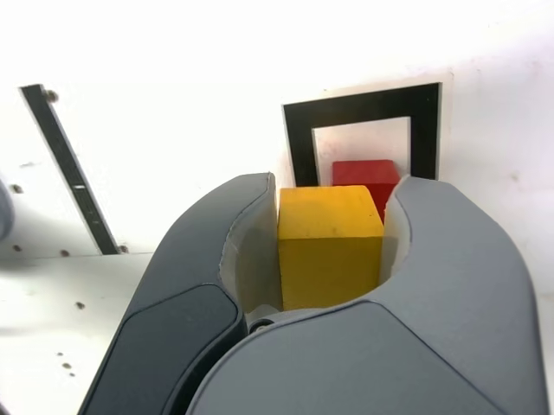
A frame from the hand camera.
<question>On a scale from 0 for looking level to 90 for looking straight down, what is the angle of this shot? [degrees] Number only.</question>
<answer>61</answer>
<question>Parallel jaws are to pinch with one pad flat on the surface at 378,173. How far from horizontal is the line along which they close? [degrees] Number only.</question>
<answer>2</answer>
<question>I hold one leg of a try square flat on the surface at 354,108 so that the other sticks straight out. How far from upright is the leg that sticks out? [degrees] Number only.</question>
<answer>0</answer>
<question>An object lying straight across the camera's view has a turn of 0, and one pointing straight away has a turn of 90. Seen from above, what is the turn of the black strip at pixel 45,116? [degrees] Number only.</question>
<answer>79</answer>
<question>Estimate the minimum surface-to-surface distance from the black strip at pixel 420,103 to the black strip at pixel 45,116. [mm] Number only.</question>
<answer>171</answer>
